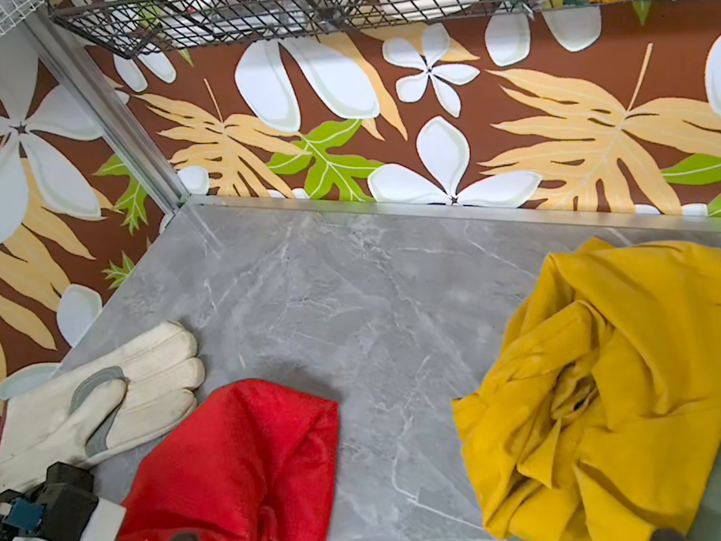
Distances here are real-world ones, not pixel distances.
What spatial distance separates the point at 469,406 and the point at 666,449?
0.14 metres

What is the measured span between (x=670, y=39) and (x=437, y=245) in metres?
0.29

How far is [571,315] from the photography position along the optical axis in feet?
1.10

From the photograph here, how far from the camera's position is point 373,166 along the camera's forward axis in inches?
25.83

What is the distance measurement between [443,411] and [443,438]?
0.02 meters

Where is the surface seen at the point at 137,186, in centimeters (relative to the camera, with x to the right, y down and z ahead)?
(-33.5, -12.1, 84.2)

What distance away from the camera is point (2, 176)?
68.5 centimetres

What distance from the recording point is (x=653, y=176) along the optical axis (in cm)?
49.3

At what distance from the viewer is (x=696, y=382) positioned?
0.29m

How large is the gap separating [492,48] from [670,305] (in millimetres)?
273

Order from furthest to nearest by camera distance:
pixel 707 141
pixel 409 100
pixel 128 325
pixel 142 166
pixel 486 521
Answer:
1. pixel 142 166
2. pixel 128 325
3. pixel 409 100
4. pixel 707 141
5. pixel 486 521

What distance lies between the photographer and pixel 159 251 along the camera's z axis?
77.4cm

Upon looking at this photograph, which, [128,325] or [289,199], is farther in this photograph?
[289,199]

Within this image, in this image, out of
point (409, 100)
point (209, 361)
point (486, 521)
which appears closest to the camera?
point (486, 521)

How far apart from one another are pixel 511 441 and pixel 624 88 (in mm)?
319

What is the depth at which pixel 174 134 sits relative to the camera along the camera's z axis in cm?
78.1

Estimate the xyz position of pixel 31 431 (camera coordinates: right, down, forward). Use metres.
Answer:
(-0.355, 0.166, 0.620)

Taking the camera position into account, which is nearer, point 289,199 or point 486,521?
point 486,521

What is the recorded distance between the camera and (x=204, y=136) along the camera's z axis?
754mm

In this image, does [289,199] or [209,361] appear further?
[289,199]

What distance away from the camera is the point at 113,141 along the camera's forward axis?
0.80m

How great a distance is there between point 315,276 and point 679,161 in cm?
40.5

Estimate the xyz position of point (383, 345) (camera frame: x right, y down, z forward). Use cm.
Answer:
(2.7, 7.1, 52.9)
